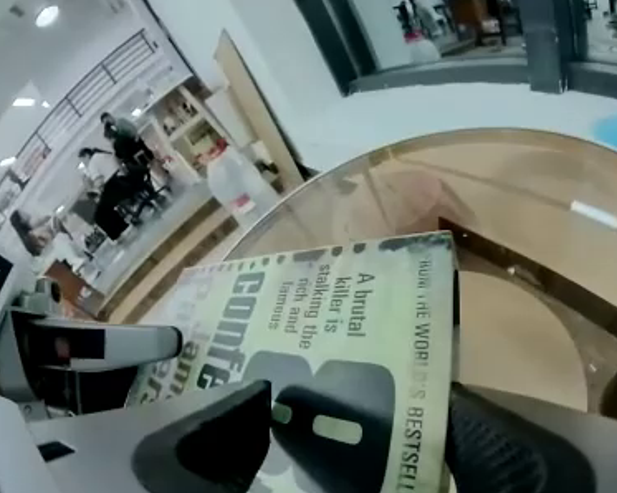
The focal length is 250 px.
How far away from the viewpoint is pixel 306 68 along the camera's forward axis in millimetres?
1061

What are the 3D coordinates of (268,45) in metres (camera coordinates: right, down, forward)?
(-0.204, -0.884, 0.959)

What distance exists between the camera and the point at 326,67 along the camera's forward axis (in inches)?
42.62

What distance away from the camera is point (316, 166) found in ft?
4.802

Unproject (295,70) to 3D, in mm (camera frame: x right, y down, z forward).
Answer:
(-85, -817, 1049)

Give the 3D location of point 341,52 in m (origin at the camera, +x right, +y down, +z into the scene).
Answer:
(0.128, -0.952, 1.053)

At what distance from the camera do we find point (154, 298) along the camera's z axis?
1.802m

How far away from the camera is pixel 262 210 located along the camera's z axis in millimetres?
1504

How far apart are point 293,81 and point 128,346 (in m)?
1.244

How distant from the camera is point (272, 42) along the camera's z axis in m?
0.956

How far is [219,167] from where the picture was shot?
137.0 cm

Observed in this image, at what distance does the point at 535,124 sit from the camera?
13.75 inches

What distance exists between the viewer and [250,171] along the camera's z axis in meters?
1.420
